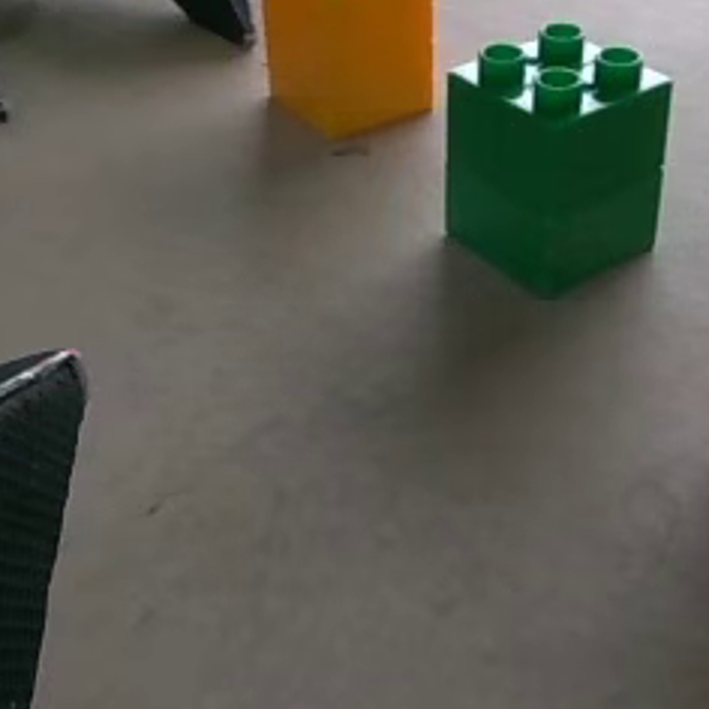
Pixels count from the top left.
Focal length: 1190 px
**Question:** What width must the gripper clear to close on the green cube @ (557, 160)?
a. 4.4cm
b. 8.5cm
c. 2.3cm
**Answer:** a. 4.4cm

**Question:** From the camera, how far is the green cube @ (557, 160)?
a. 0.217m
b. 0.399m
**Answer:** a. 0.217m

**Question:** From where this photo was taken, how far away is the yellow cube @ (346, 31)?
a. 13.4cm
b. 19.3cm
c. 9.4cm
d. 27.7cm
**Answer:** d. 27.7cm

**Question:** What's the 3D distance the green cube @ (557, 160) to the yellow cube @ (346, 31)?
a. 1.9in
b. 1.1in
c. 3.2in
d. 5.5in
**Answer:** c. 3.2in

